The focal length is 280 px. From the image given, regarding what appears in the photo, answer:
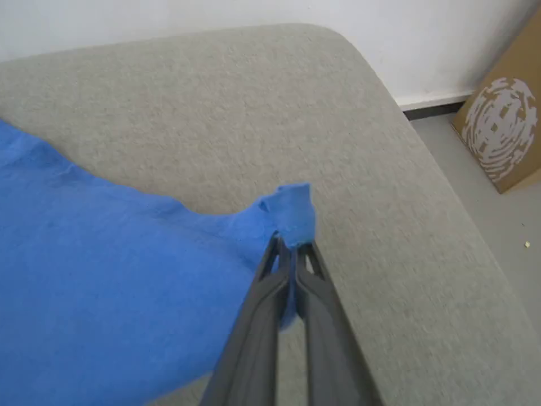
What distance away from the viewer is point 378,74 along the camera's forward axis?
575 mm

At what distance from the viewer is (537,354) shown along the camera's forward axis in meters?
0.176

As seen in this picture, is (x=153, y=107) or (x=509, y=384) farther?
(x=153, y=107)

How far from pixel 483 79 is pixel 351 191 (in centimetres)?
71.3

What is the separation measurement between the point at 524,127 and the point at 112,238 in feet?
2.452

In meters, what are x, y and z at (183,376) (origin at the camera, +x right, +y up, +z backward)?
(-0.046, -0.093, -0.150)

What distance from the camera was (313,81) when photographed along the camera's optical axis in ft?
0.944

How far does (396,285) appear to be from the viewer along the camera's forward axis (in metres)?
0.192

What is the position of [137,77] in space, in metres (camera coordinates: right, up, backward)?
(-0.130, 0.123, -0.280)

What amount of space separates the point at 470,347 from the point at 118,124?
1.049 ft

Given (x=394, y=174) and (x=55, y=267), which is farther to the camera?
(x=394, y=174)

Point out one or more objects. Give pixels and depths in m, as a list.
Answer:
- garment (74, 259): 0.177 m

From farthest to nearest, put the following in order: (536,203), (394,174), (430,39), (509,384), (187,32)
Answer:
(536,203) → (430,39) → (187,32) → (394,174) → (509,384)

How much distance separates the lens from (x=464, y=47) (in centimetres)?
55.7

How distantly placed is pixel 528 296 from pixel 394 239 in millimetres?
567

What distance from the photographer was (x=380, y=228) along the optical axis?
0.211m

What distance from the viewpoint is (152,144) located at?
0.233 metres

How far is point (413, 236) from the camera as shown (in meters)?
0.211
